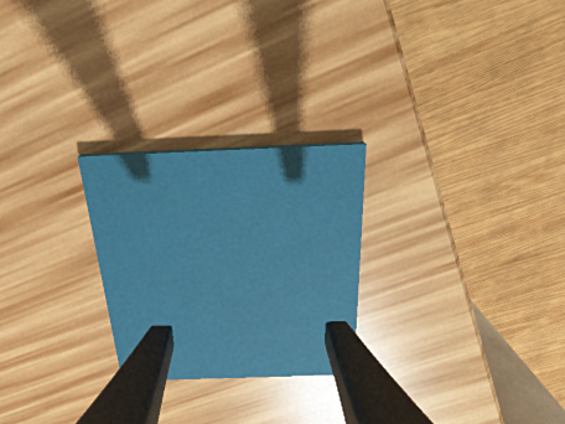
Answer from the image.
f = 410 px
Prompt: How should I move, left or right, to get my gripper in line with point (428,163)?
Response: From what I can see, right.

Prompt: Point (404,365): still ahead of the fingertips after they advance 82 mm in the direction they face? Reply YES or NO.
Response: NO.

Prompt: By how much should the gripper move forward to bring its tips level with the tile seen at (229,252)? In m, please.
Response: 0.034 m in the pointing direction.

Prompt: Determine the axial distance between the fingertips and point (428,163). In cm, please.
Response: About 3.6 cm, forward only.

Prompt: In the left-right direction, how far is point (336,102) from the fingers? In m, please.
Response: Roughly 0.027 m right.

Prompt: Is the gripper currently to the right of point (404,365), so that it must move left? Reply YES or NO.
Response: NO.

